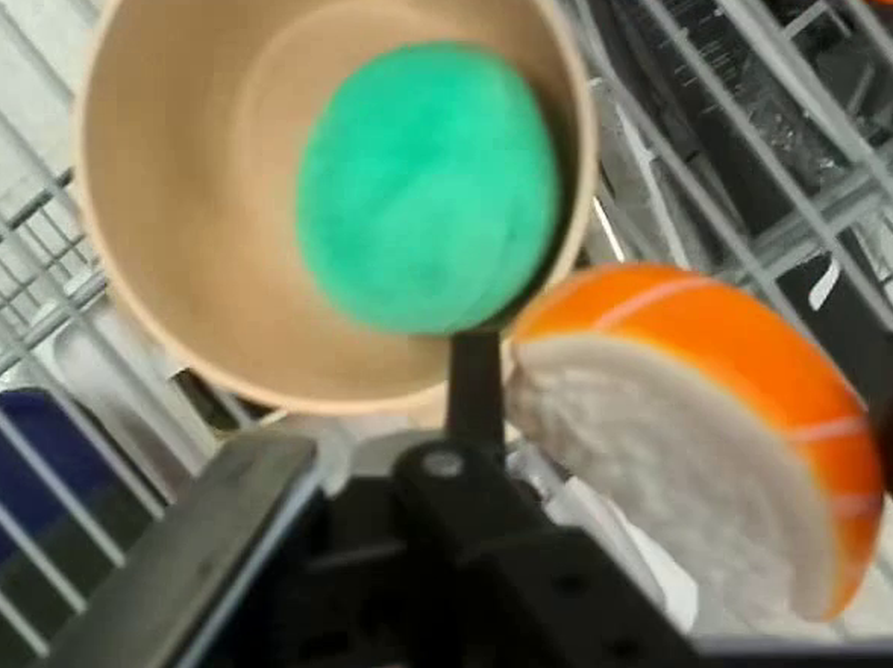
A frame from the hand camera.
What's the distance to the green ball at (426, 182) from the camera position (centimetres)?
Approx. 25.7 centimetres.
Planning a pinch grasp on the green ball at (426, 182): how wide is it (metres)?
Approx. 0.062 metres.
